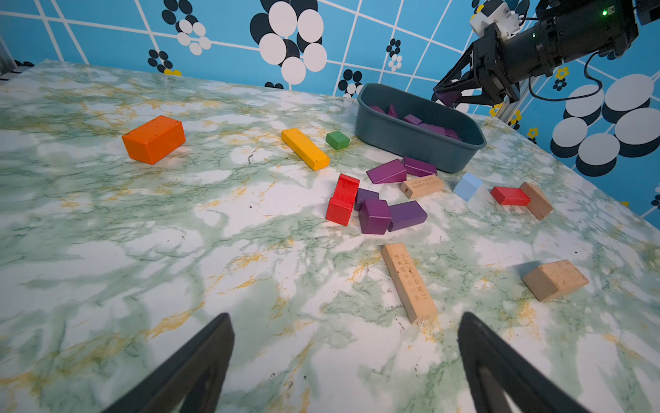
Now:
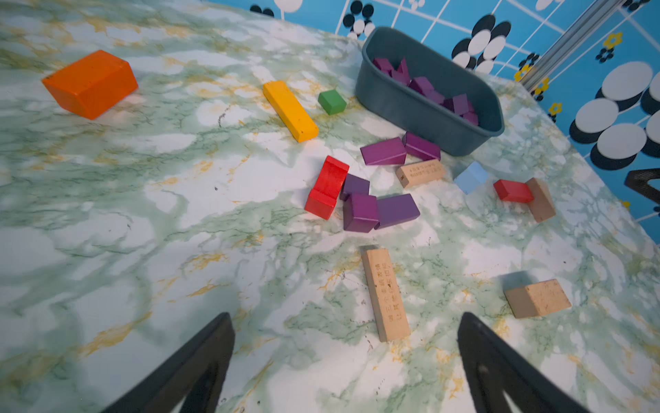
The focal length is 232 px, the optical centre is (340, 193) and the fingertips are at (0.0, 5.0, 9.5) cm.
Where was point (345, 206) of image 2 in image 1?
[360, 215]
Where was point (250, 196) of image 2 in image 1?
[279, 211]
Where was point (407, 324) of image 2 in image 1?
[434, 304]
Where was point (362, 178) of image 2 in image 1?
[372, 191]
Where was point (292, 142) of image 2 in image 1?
[308, 170]
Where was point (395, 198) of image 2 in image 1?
[403, 204]
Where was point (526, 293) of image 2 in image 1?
[541, 272]
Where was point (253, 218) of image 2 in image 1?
[283, 227]
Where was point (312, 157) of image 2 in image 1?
[327, 180]
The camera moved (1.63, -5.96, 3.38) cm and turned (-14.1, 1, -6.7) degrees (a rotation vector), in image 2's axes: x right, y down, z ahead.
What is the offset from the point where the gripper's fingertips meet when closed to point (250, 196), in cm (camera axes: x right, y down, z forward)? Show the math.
In image 1: (279, 211)
Lens distortion: small
With the camera's turn undone = (279, 211) rotated by (14.1, -1, 6.7) degrees = (275, 146)
Disparity in y = 146 - 196 = -50 px
Pixels from centre = 146 - 193 = -47 px
Depth = (focal length * move down - pixels from centre * move ahead) / disparity = (232 * (-5.96) - (-47) * 3.38) / (-50) = (-1382.72 - (-158.86)) / (-50) = -1223.86 / (-50) = 24.5 cm
Right of the camera = (x - centre x) * depth / focal length = (250 - 340) * 24.5 / 232 = -9.5 cm
Down from the camera = (y - centre y) * depth / focal length = (196 - 193) * 24.5 / 232 = 0.3 cm
From the fingertips = (right, down, depth) - fingertips = (-9.5, 0.3, 24.5) - (0.0, 5.0, 9.5) = (-9.5, -4.7, 15.0) cm
Would the fingertips close on that exact spot? no
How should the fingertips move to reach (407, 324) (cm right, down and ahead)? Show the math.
In image 1: (434, 304)
Lens distortion: small
With the camera's turn undone = (434, 304) rotated by (14.1, -1, 6.7) degrees = (412, 248)
Disparity in y = 248 - 324 = -76 px
Pixels from centre = 248 - 193 = 55 px
Depth = (focal length * move down - pixels from centre * move ahead) / disparity = (232 * (-5.96) - 55 * 3.38) / (-76) = (-1382.72 - 185.9) / (-76) = -1568.62 / (-76) = 20.6 cm
Right of the camera ~ 6.0 cm
Down from the camera ~ 10.9 cm
From the fingertips = (right, down, depth) - fingertips = (6.0, 10.9, 20.6) - (0.0, 5.0, 9.5) = (6.0, 5.9, 11.1) cm
Would the fingertips close on that exact spot? no
